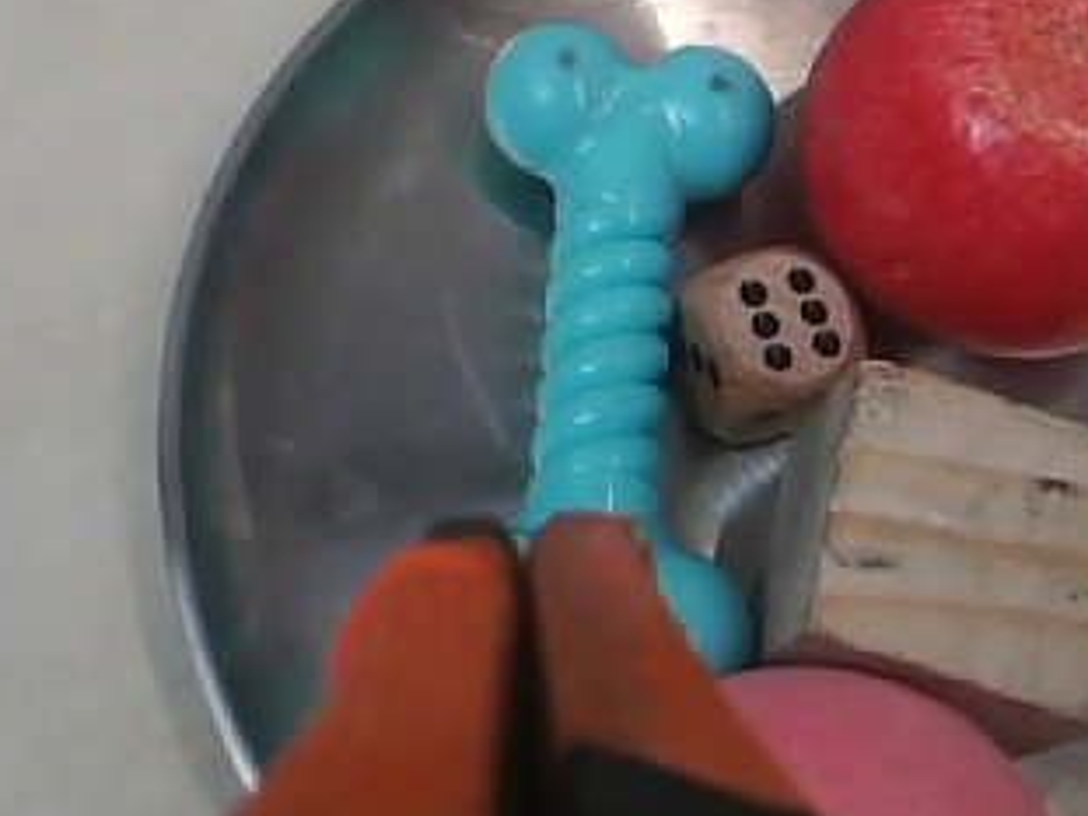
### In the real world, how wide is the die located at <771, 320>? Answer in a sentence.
It measures about 1.4 in.

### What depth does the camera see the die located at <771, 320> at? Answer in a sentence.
The camera is 12.5 in from the die located at <771, 320>.

